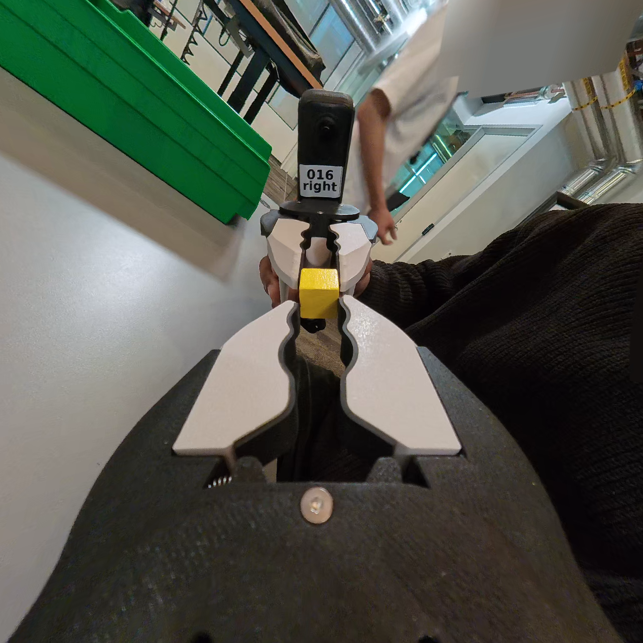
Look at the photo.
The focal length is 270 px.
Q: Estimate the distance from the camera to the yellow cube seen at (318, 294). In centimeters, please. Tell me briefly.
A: About 13.7 centimetres.
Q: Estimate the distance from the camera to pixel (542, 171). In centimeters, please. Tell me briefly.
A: About 261.5 centimetres.
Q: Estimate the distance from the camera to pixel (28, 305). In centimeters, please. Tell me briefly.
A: About 14.2 centimetres.
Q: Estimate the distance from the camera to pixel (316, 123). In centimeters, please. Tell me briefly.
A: About 21.6 centimetres.
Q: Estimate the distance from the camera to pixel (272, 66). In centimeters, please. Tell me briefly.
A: About 176.4 centimetres.
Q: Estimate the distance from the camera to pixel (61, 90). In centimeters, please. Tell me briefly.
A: About 27.6 centimetres.
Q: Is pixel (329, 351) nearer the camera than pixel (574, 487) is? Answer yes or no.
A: no
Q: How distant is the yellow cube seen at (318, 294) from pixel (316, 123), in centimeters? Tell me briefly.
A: Straight line: 16.4 centimetres.
